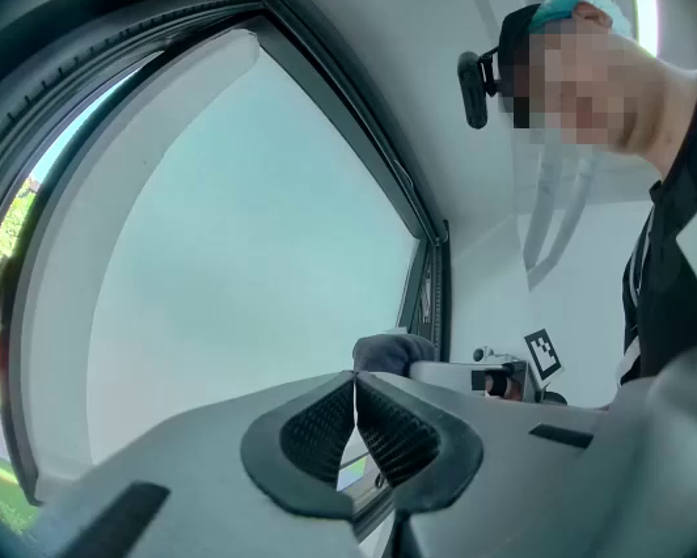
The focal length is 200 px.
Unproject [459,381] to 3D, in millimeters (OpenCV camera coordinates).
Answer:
(102, 96, 158)

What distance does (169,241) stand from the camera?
194mm

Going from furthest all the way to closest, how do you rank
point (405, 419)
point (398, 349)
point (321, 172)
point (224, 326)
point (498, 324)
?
1. point (498, 324)
2. point (321, 172)
3. point (224, 326)
4. point (398, 349)
5. point (405, 419)

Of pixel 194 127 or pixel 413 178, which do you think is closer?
pixel 194 127

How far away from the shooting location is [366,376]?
97 mm

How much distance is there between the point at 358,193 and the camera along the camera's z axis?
1.460 feet

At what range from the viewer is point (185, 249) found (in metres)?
0.21

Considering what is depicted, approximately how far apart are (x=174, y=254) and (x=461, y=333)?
712 mm

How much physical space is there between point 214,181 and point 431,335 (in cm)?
64.8

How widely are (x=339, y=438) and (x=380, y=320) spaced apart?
1.589 feet

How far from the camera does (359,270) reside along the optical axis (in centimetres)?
47.3

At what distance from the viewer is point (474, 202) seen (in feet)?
1.88

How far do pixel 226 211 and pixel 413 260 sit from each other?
582 mm

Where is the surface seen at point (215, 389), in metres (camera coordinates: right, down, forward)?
(-0.197, 0.165, 0.240)

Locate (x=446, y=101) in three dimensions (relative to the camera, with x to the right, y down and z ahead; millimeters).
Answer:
(219, -400, 326)

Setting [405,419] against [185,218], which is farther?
[185,218]

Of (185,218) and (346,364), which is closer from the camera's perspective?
(185,218)

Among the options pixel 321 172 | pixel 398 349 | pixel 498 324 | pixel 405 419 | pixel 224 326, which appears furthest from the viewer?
pixel 498 324

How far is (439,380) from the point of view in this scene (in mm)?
162

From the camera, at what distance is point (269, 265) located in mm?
305

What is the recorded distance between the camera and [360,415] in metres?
0.10

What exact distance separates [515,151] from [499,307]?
1.500ft

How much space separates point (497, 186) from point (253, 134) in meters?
0.66
